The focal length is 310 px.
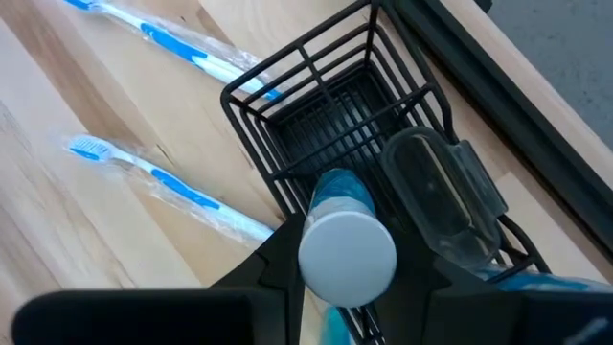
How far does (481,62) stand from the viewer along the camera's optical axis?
0.602 feet

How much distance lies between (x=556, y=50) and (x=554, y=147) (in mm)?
1089

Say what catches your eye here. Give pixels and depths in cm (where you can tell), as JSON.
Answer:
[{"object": "toothbrushing station", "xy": [354, 125]}, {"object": "blue white-capped tube", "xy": [346, 243], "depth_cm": 7.0}]

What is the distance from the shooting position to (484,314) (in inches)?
1.75

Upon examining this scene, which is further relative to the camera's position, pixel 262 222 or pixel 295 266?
pixel 262 222

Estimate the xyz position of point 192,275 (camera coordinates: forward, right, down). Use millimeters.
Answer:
(231, -86, 76)

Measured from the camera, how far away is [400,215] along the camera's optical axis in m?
0.20

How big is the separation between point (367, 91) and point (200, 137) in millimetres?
124

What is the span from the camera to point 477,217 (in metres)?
0.12

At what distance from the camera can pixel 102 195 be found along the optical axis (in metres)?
0.24

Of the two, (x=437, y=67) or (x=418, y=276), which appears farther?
(x=437, y=67)

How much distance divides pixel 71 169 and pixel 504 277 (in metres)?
0.29

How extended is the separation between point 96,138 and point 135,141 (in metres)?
0.03

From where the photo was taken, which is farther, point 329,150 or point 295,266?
point 329,150

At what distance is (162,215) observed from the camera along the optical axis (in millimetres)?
234

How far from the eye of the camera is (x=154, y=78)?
233 millimetres

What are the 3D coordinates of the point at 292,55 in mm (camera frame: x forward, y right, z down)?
(219, -10, -83)

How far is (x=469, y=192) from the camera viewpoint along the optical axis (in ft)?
0.38
